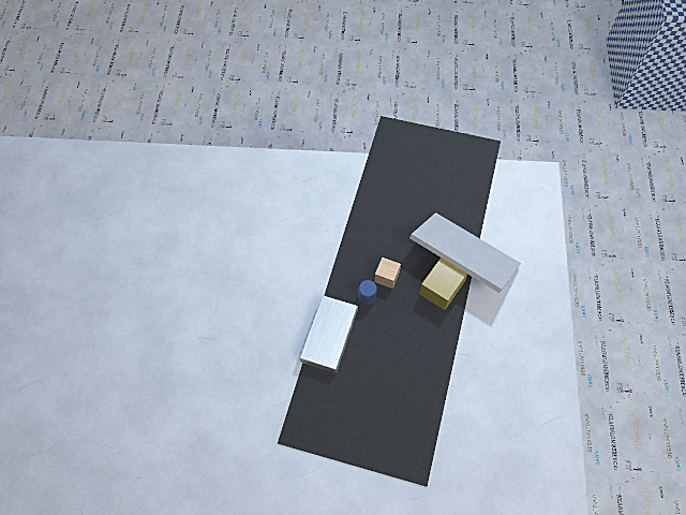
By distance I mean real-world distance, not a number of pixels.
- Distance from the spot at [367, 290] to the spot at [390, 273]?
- 46 mm.
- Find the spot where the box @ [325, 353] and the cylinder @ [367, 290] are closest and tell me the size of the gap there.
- 13 mm.
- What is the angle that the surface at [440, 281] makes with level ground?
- 0 degrees.
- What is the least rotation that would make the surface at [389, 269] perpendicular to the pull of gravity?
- 1 degree.
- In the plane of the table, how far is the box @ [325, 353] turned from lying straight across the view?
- 72 degrees.
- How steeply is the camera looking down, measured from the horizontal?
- 64 degrees.
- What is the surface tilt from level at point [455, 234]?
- 30 degrees.
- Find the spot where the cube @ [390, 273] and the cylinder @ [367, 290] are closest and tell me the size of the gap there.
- 14 mm.
